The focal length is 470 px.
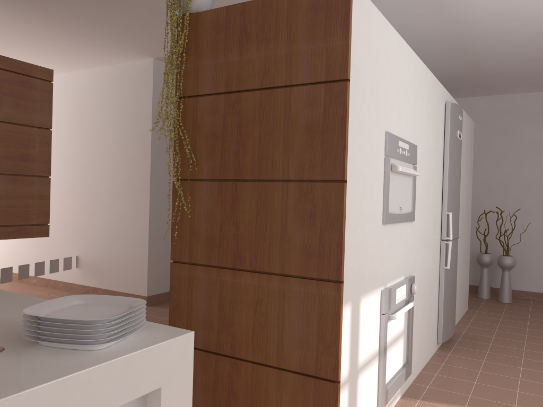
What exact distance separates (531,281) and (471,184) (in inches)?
66.3

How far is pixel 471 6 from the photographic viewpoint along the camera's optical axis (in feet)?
10.7

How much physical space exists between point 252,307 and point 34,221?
79.1 inches

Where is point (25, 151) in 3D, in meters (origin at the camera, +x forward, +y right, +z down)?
(3.21, -1.68, -0.35)

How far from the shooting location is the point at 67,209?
5.38 meters

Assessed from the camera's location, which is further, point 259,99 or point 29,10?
point 29,10

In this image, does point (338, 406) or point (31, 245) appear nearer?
point (338, 406)

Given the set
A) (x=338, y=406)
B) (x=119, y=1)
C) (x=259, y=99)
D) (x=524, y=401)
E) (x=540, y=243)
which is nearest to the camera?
(x=338, y=406)

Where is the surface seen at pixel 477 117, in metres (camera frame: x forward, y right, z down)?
(5.97, 2.62, -1.09)

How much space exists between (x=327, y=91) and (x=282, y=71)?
0.24m

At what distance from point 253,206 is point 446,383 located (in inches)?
72.0

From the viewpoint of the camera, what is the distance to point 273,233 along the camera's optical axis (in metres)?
2.02

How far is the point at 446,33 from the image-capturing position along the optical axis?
378 centimetres

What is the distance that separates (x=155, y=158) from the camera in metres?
4.78

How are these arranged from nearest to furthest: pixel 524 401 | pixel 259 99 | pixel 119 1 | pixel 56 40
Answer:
pixel 259 99 → pixel 524 401 → pixel 119 1 → pixel 56 40

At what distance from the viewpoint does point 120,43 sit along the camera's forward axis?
428cm

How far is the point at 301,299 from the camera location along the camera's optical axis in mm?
1948

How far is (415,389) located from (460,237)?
2024mm

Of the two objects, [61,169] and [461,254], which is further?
[61,169]

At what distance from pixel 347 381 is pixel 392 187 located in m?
0.98

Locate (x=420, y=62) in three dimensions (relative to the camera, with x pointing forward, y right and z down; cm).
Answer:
(287, 91, -86)

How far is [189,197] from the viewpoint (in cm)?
225

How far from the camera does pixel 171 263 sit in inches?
90.9
